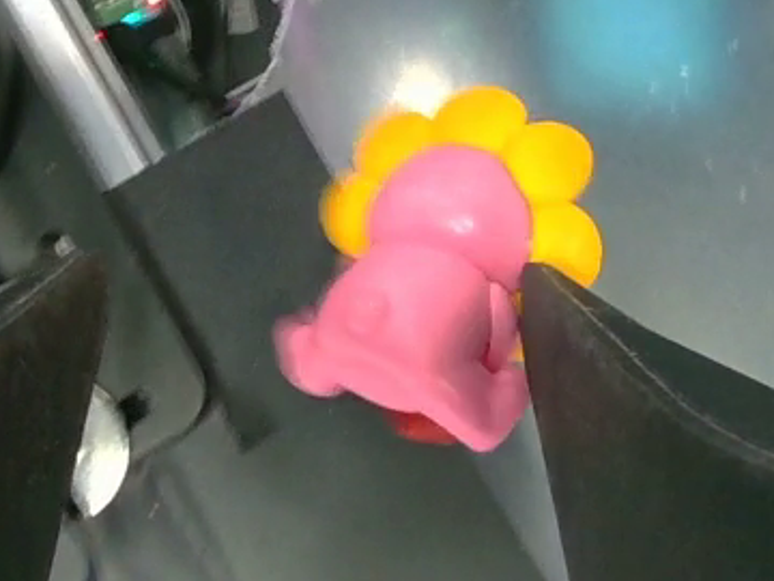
In the direction the gripper is pointing, how far off is the pink-and-yellow toy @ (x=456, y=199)?
Answer: approx. 10 millimetres
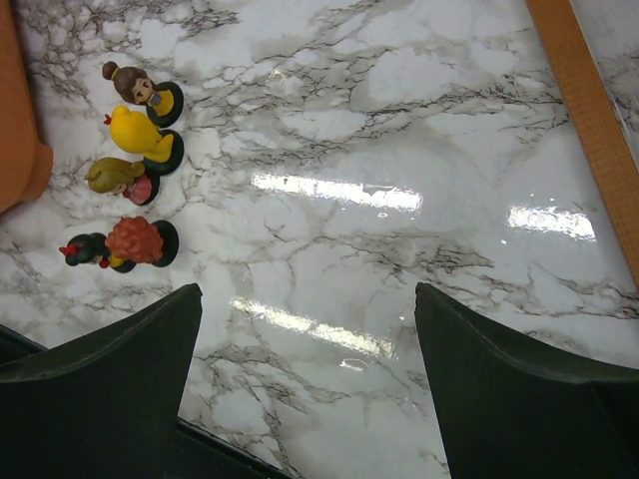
In the direction the gripper is pointing, how far off is the brown-haired figurine @ (x=112, y=175)?
Answer: approx. 190 millimetres
